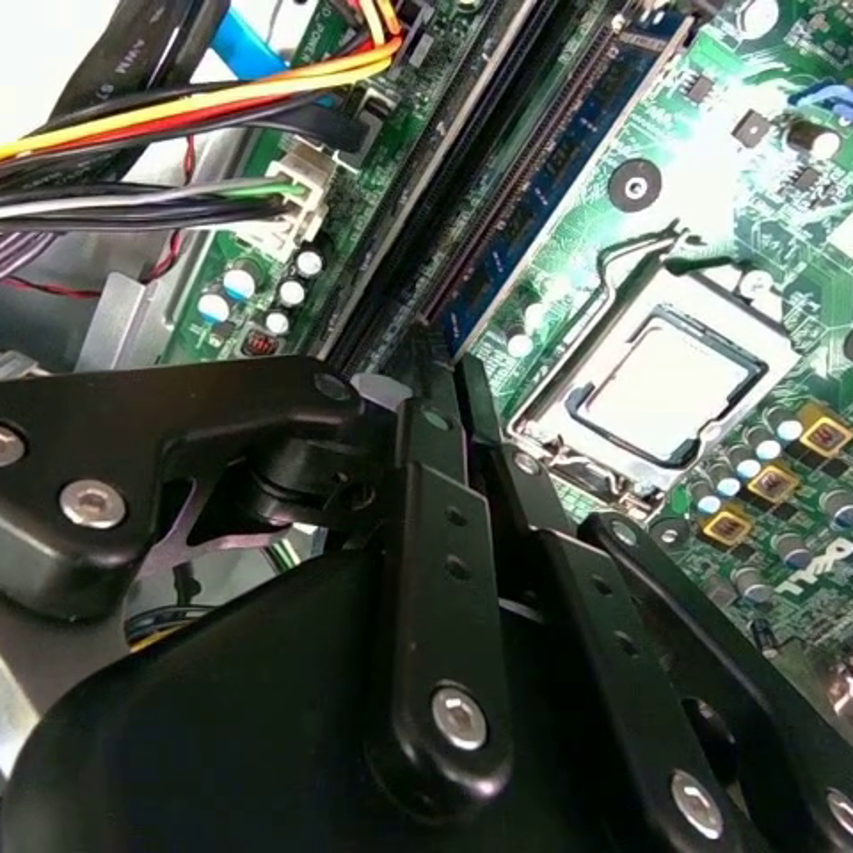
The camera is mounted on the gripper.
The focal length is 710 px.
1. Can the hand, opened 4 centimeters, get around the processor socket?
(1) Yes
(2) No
2
